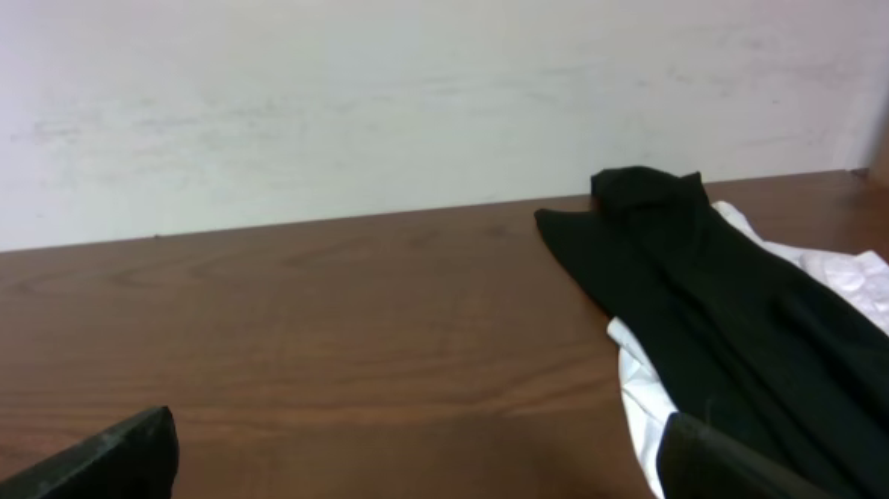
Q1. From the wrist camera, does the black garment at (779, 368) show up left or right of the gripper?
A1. Right.

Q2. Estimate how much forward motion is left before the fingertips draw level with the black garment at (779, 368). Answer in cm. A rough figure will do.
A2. 17 cm.

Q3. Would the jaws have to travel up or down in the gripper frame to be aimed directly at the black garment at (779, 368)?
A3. Down.

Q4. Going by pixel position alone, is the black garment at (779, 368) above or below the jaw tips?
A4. Above.

